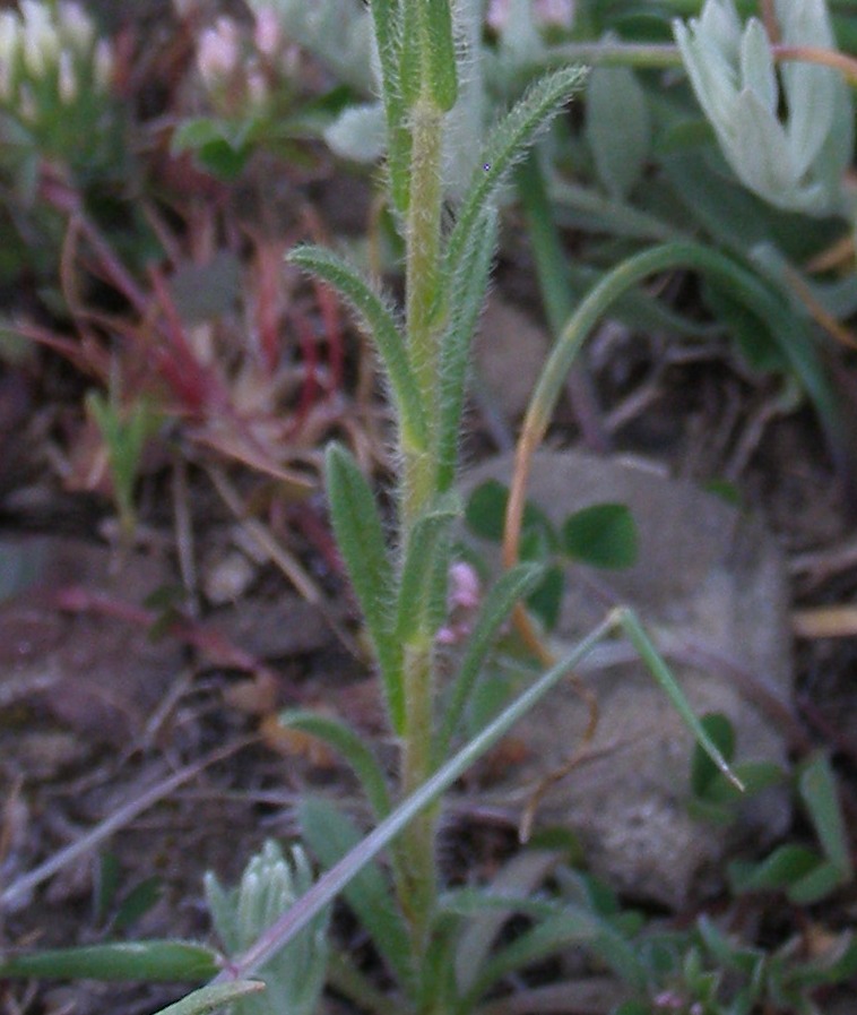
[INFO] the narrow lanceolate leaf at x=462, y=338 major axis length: 1.4 in.
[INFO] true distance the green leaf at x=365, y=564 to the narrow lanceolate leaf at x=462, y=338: 1.3 in.
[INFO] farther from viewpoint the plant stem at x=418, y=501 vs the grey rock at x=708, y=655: The grey rock.
